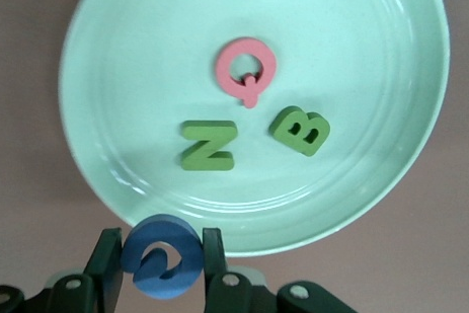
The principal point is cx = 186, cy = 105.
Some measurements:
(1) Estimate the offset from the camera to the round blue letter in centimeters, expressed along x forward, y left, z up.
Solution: (15.0, 1.0, -5.8)
